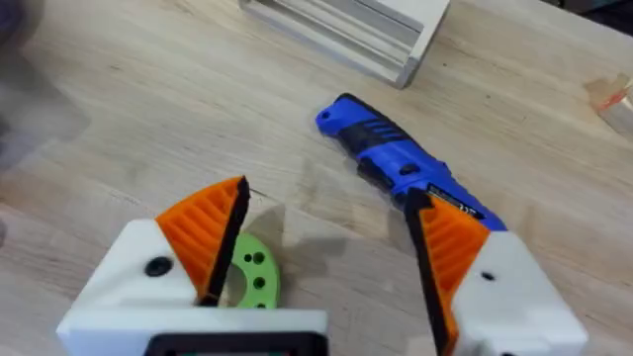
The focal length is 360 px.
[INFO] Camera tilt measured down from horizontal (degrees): 76
